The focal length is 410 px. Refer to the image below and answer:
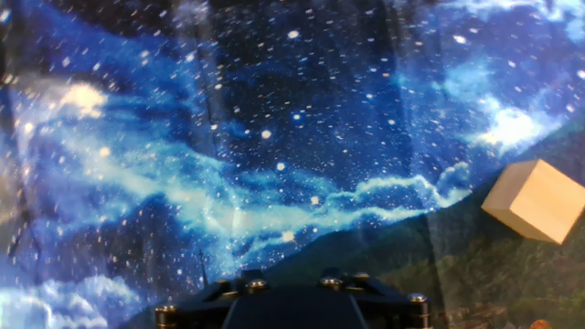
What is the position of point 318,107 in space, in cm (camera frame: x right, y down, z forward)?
(2.5, -7.0, 45.8)

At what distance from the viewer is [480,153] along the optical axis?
46.0cm

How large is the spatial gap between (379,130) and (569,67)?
0.229 metres

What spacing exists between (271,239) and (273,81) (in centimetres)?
17.4

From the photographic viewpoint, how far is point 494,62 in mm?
466

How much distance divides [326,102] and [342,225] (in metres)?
0.136

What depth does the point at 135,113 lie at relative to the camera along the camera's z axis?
17.77 inches

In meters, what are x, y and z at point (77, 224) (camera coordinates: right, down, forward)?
(-0.234, 0.057, 0.443)

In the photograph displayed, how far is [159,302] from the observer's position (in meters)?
0.440

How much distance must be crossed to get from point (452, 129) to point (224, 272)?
0.969 ft

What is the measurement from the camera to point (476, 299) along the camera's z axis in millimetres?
450

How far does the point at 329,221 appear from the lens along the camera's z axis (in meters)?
0.451

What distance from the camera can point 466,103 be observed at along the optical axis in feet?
1.517

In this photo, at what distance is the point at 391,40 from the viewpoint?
46.4 cm

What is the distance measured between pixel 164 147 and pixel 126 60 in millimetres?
105

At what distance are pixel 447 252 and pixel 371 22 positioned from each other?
269 millimetres

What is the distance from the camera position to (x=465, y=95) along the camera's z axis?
18.22 inches

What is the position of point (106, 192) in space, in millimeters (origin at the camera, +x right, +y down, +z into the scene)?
(-204, 23, 446)
